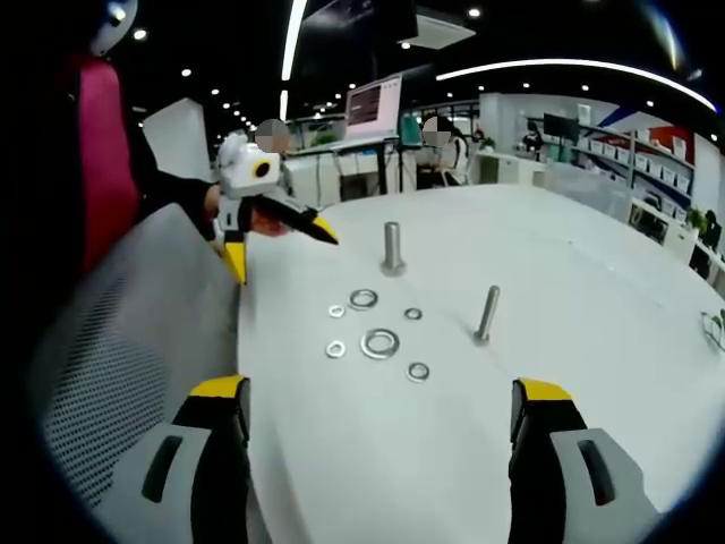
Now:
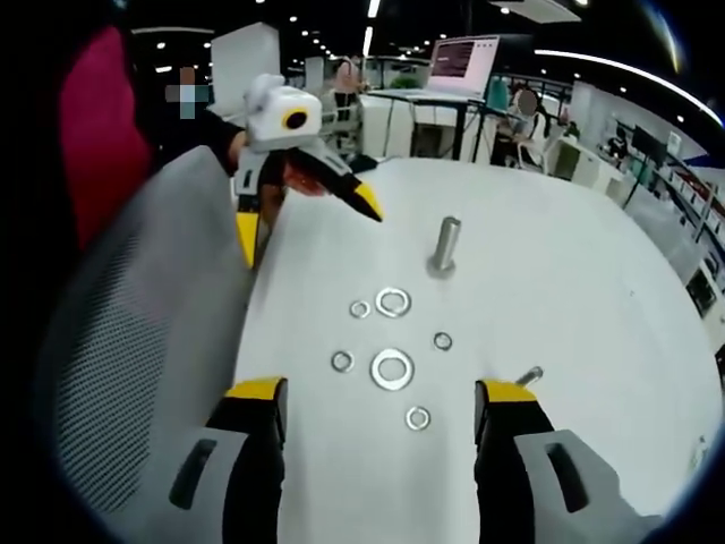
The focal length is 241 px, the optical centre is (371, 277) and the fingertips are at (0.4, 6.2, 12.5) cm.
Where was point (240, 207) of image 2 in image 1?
[227, 240]
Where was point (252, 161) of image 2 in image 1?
[229, 206]
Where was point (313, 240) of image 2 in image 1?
[283, 271]
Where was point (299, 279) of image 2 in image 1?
[279, 300]
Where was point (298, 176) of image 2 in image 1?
[263, 220]
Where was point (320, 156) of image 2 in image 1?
[281, 200]
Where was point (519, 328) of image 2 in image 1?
[474, 290]
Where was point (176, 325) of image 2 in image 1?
[172, 352]
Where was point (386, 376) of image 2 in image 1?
[376, 350]
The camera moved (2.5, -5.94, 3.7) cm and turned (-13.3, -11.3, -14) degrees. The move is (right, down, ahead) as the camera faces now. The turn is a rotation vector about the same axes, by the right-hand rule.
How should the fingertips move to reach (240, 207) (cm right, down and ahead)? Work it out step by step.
In image 1: (227, 240)
Lens distortion: too large to triangulate
Depth: about 17.6 cm
Right of the camera: about -11.0 cm
Down from the camera: about -5.9 cm
Offset = (right, down, depth) - fingertips = (-11.0, -5.9, 17.6) - (0.4, 6.2, 12.5) = (-11.4, -12.1, 5.1) cm
Between the fingers? no
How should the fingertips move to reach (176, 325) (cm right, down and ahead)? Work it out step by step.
In image 1: (172, 352)
Lens distortion: too large to triangulate
Depth: about 16.7 cm
Right of the camera: about -18.3 cm
Down from the camera: about 4.5 cm
Offset = (right, down, depth) - fingertips = (-18.3, 4.5, 16.7) - (0.4, 6.2, 12.5) = (-18.7, -1.7, 4.2) cm
Between the fingers? no
